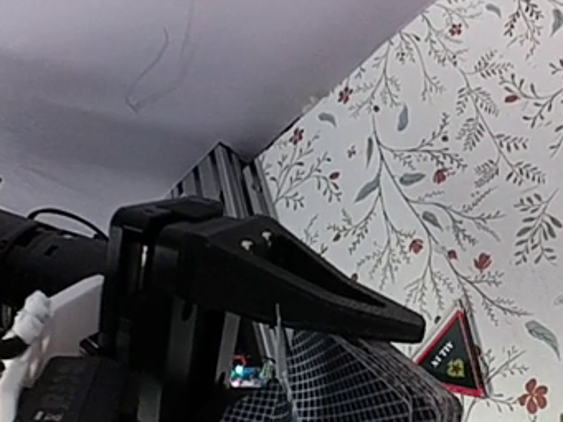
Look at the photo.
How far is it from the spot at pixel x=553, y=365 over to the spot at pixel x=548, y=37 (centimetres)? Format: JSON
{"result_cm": 24.6}
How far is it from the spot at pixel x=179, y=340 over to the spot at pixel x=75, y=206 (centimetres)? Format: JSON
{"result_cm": 54.2}
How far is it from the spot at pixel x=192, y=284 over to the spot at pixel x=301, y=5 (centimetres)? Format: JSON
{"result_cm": 44.4}
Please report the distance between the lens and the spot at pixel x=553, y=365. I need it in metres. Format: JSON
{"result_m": 0.294}
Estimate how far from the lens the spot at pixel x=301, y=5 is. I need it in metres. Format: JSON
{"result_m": 0.543}
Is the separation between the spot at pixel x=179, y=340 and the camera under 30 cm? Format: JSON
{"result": true}
